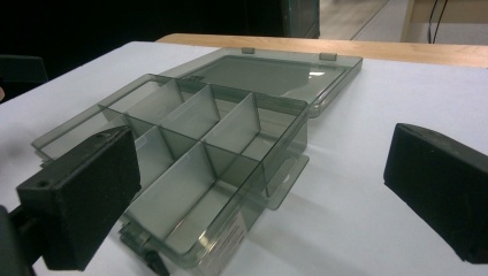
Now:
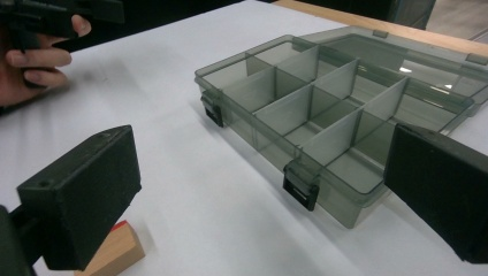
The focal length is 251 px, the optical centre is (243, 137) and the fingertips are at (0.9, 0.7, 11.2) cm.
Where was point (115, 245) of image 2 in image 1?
out of view
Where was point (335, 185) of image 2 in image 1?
[162, 250]
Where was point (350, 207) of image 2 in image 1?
[183, 272]
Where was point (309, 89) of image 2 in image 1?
[157, 130]
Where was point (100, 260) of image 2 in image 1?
out of view
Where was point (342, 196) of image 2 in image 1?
[171, 260]
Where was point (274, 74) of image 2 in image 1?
[128, 121]
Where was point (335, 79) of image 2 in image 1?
[191, 110]
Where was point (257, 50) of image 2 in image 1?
[111, 98]
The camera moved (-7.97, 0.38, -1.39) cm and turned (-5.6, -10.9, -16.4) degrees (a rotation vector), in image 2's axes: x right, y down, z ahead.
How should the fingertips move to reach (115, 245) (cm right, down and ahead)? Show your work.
Same point in image 1: out of view, so can't triangulate
Depth ≈ 15.3 cm
Right of the camera = (x − centre x) × depth / focal length = (115 − 243) × 15.3 / 251 = -7.8 cm
Down from the camera = (y − centre y) × depth / focal length = (245 − 137) × 15.3 / 251 = 6.6 cm
From the fingertips = (right, down, depth) − fingertips = (-7.8, 6.6, 15.3) − (0.9, 0.7, 11.2) = (-8.7, 5.9, 4.1) cm
If I closed now, would that point be between the fingertips? no
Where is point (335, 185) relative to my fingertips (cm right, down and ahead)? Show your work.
Same point in image 1: (162, 250)
Lens distortion: small
With the camera's turn undone = (162, 250) rotated by (5.6, 10.9, 16.4) degrees = (191, 199)
Disparity in x = 191 − 335 = -144 px
Pixels from centre = 191 − 243 = -52 px
Depth = (focal length × move right − pixels from centre × move ahead) / disparity = (251 × (-7.97) − (-52) × (-1.39)) / (-144) = (-2000.47 − 72.28) / (-144) = -2072.75 / (-144) = 14.4 cm
Right of the camera = (x − centre x) × depth / focal length = (335 − 243) × 14.4 / 251 = 5.3 cm
Down from the camera = (y − centre y) × depth / focal length = (185 − 137) × 14.4 / 251 = 2.8 cm
From the fingertips = (right, down, depth) − fingertips = (5.3, 2.8, 14.4) − (0.9, 0.7, 11.2) = (4.4, 2.1, 3.2) cm
If I closed now, would that point be between the fingertips? no
